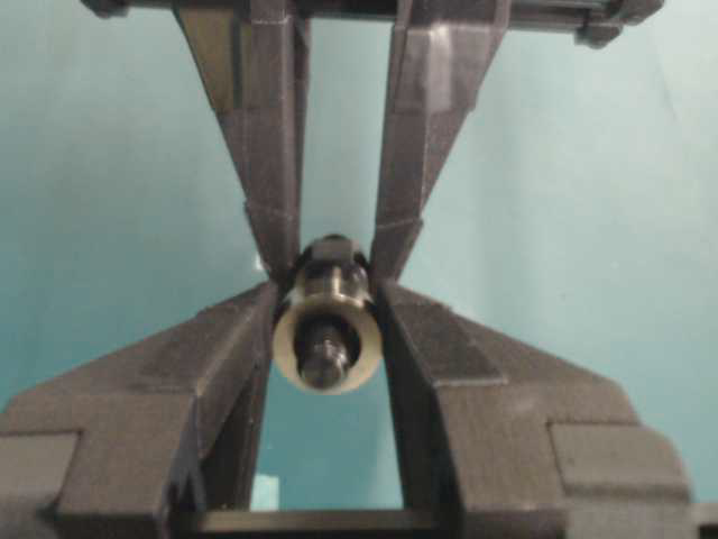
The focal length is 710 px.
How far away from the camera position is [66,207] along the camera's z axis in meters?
0.244

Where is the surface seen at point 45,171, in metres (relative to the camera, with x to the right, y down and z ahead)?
(-0.105, -0.033, 0.250)

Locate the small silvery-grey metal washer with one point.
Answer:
(328,340)

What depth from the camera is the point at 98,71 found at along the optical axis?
27.5 centimetres

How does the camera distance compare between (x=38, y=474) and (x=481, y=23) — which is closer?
(x=38, y=474)

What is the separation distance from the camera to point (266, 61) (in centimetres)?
13.2

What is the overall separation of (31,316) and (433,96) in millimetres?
154

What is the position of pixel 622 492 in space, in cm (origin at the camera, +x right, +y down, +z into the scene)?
(2.6, 2.1, 6.7)

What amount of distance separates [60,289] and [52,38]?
11.3 centimetres

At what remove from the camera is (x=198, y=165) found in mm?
259

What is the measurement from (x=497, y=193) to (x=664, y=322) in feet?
0.246

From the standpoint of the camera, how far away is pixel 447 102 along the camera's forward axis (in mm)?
132

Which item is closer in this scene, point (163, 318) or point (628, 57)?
point (163, 318)

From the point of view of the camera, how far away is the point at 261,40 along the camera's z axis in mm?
130

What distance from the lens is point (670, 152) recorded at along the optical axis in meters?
0.291

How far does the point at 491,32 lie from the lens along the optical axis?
0.127m

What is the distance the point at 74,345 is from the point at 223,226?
0.206 feet

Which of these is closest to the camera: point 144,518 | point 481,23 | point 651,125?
point 144,518
